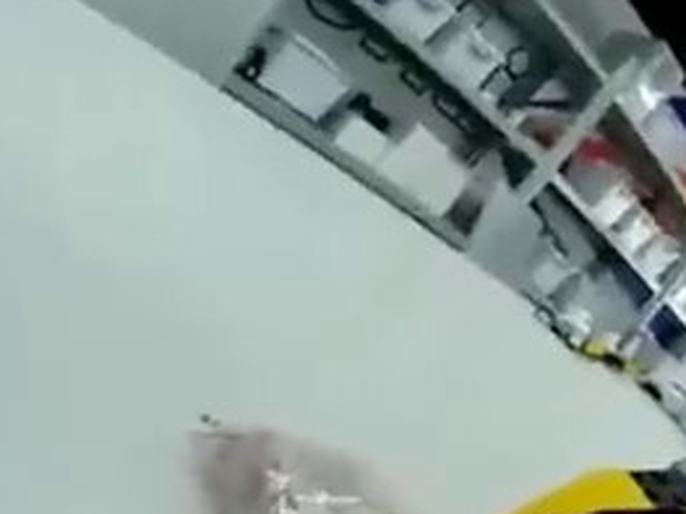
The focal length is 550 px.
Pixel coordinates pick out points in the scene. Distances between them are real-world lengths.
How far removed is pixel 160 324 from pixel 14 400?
0.321 feet

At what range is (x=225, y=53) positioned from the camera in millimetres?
2667

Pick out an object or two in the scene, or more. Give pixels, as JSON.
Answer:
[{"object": "small clear resealable bag", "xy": [285, 497]}]

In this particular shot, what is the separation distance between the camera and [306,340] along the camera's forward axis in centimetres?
33.0

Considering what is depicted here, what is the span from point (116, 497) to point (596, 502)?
136 mm

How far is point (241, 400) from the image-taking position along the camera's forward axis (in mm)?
232

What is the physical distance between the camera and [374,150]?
2.66m

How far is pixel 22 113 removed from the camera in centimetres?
32.8

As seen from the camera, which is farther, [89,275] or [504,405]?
[504,405]

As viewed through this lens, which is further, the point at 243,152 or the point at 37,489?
the point at 243,152

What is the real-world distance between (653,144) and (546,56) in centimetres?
87.3

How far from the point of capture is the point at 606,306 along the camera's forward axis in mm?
3787

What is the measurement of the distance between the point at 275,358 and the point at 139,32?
2.68 metres

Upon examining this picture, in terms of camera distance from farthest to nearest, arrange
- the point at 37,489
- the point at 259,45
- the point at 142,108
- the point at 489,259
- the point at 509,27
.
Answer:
the point at 509,27 → the point at 259,45 → the point at 489,259 → the point at 142,108 → the point at 37,489

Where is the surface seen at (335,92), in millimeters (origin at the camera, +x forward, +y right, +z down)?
(2550, -57, -776)

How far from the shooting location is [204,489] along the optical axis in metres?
0.17

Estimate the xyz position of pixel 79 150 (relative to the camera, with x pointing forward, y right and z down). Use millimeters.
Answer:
(347, -184, -76)

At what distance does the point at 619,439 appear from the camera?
66.4 cm
